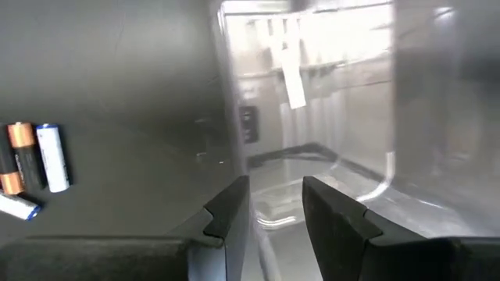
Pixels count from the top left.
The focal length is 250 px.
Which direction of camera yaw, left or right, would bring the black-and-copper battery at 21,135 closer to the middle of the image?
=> left
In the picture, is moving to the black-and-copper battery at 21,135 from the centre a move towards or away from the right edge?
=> away from
